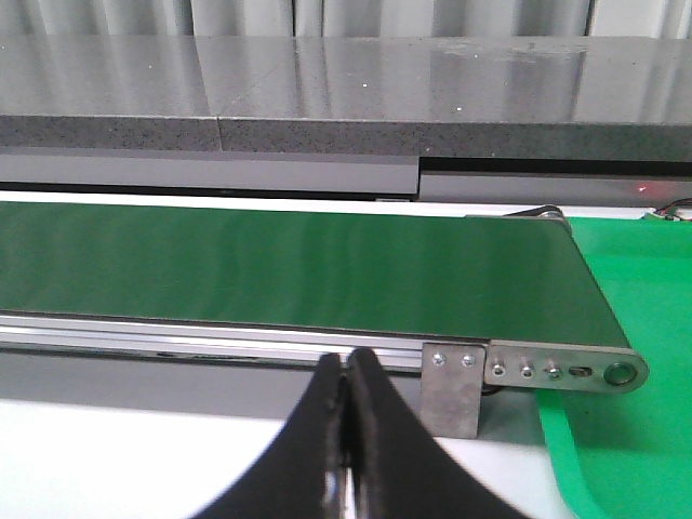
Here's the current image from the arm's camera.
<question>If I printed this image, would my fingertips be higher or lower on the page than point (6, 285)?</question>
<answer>lower</answer>
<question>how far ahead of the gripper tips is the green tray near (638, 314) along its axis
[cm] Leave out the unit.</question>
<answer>27.9</answer>
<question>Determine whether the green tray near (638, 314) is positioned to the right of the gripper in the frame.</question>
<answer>yes</answer>
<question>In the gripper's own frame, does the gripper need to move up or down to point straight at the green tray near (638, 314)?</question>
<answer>down</answer>
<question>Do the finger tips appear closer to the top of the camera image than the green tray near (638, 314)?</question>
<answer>no</answer>
